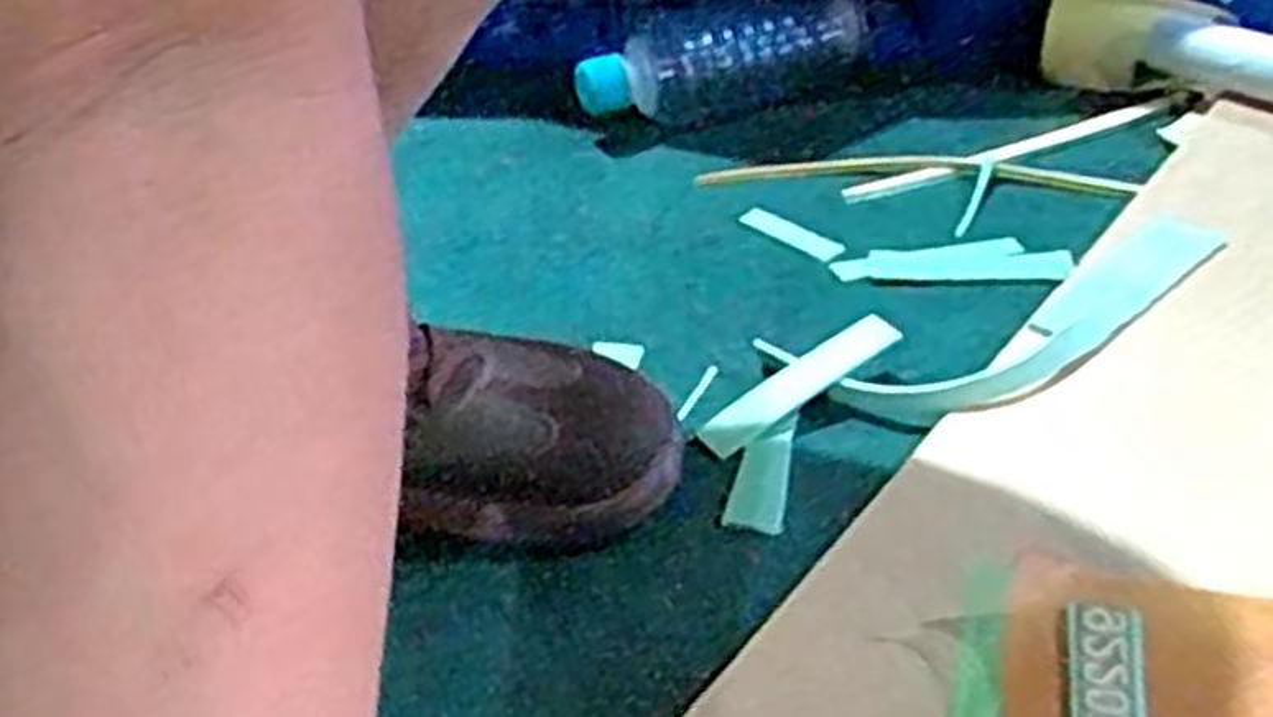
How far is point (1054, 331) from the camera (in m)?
0.55
